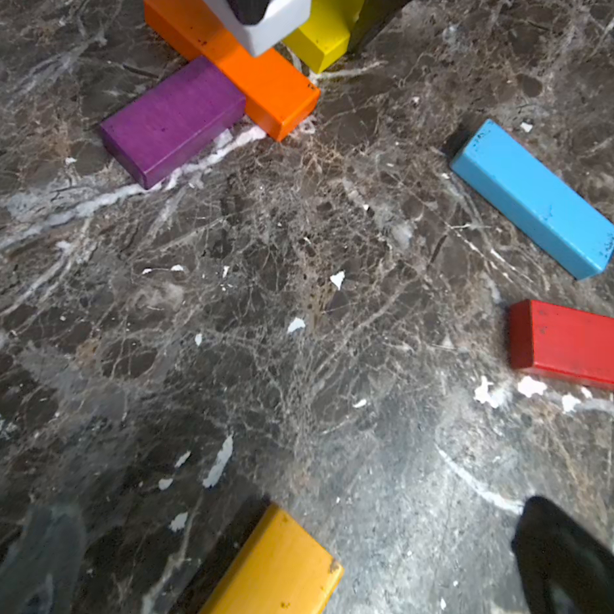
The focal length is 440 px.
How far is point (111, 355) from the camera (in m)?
0.17
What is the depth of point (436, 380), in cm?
19.3
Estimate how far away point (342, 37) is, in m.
0.23
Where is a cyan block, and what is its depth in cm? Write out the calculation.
Pixel: (495, 165)
Opposite edges: (468, 142), (608, 262)
Size in pixels = sqrt((608 - 468)^2 + (262 - 142)^2) = 184 px
True size ≈ 8.7 cm
Distance = focal length * true size / size in pixels = 440 * 8.7 / 184 = 20.8 cm
